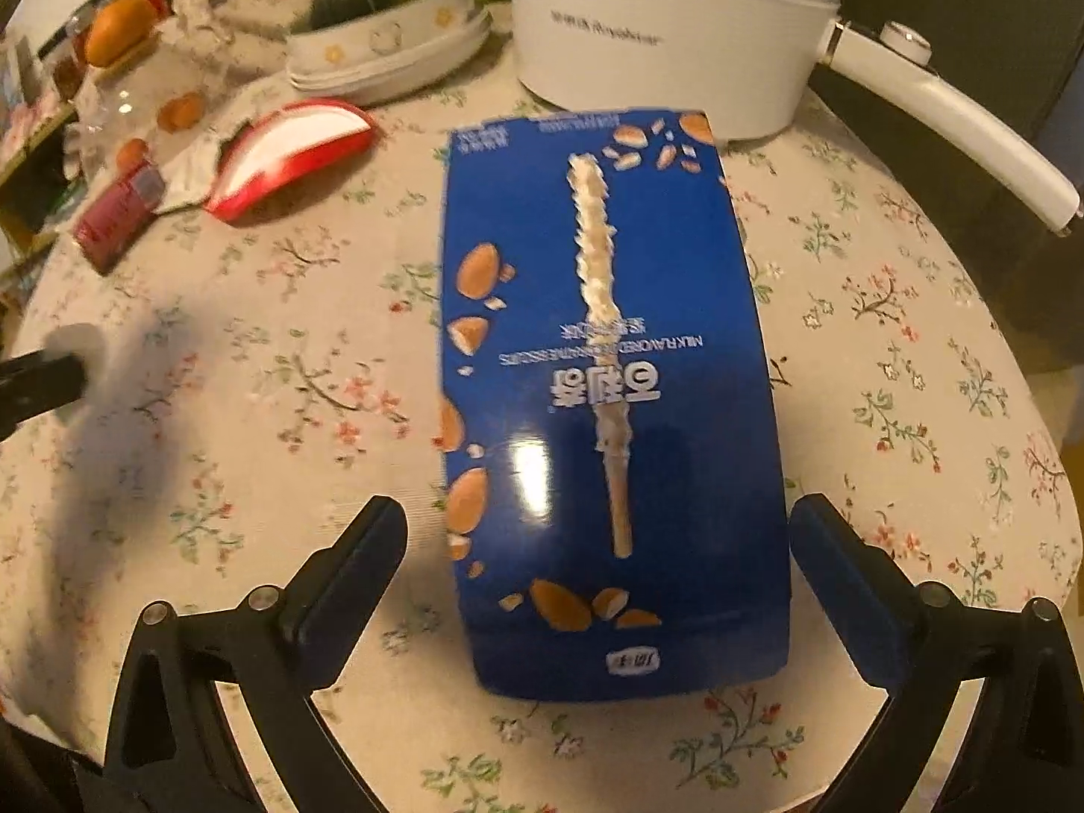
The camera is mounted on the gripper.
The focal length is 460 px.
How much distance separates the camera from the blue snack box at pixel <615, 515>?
Around 11.1 centimeters.

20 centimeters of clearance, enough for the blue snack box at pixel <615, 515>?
Yep

